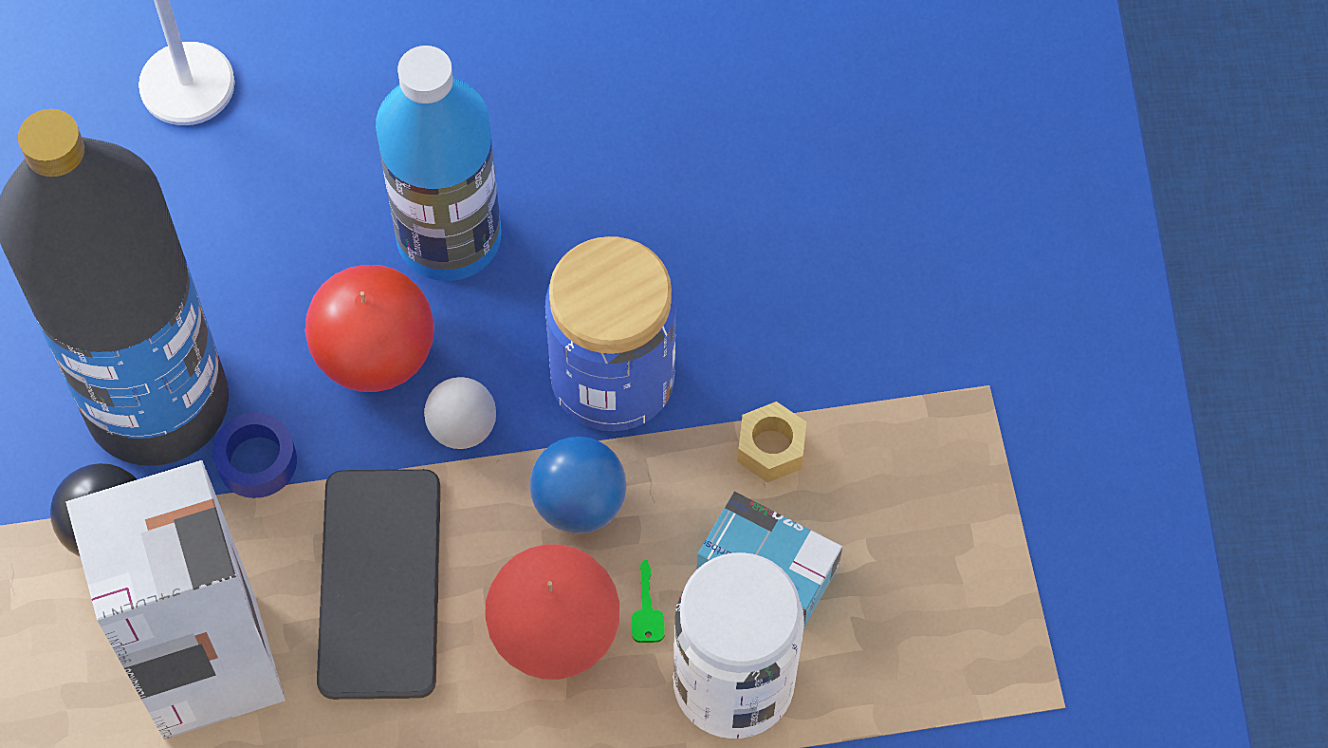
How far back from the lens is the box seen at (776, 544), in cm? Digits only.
148
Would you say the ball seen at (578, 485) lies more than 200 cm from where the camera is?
no
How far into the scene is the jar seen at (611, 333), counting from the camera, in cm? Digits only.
144
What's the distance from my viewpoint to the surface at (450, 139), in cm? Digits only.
146
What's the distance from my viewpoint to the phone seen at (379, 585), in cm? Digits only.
149
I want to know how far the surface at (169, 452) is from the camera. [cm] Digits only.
152
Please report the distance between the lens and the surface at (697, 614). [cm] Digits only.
136
